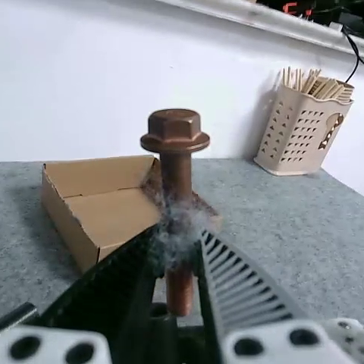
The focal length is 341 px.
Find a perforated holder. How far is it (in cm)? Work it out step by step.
Pixel: (302, 125)
Endpoints: (288, 174), (314, 97)
Size in pixels = √((314 − 288)² + (174 − 97)²) = 81 px
Real size ≈ 16.1 cm
Distance = focal length × real size / size in pixels = 341 × 16.1 / 81 = 67.8 cm
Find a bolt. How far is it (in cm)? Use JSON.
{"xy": [173, 136], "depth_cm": 11.1}
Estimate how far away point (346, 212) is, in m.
0.61
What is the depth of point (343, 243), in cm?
51.2
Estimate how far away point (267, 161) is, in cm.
70.0
